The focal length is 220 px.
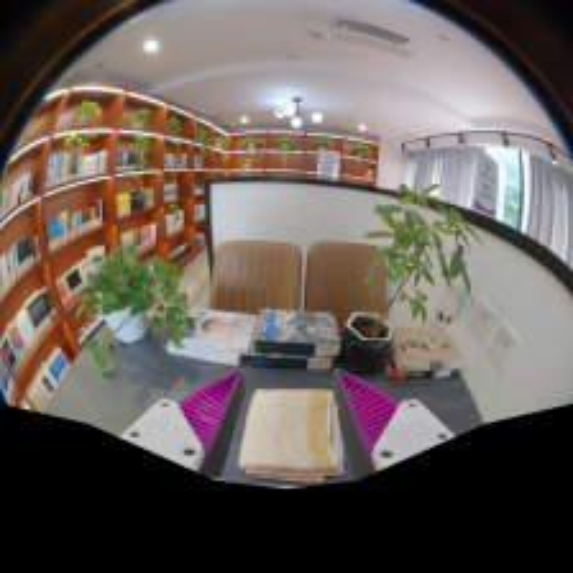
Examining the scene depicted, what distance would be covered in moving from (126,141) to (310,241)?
2074 mm

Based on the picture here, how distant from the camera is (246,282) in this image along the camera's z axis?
103.1 centimetres

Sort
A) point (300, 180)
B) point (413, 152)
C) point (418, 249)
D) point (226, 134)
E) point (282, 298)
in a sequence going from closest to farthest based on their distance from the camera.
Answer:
point (418, 249)
point (282, 298)
point (300, 180)
point (413, 152)
point (226, 134)

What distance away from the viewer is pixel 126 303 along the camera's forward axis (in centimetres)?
48.6

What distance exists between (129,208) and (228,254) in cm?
162.5

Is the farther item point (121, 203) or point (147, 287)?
point (121, 203)

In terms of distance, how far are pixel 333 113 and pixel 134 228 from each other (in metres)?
3.176

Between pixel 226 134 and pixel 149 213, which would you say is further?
pixel 226 134

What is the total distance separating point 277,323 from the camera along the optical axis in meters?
0.570

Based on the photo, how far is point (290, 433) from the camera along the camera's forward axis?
0.338 meters

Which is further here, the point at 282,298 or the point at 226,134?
the point at 226,134

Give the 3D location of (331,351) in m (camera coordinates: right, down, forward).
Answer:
(0.107, 0.159, 0.518)

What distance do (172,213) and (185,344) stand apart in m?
2.712

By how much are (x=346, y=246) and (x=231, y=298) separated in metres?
0.604

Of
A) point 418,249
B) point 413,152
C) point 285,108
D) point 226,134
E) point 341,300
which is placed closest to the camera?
point 418,249

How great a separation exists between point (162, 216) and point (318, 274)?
84.37 inches

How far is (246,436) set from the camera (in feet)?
1.067

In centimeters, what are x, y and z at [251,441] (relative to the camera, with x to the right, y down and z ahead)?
(-6.1, 26.9, 31.5)

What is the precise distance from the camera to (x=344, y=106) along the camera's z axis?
2147mm

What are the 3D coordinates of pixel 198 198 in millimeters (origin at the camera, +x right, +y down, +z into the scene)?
(-1503, -1482, 3380)

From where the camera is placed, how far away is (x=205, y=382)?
474mm

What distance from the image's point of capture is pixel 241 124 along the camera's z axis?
11.590 ft

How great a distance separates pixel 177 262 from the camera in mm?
2877
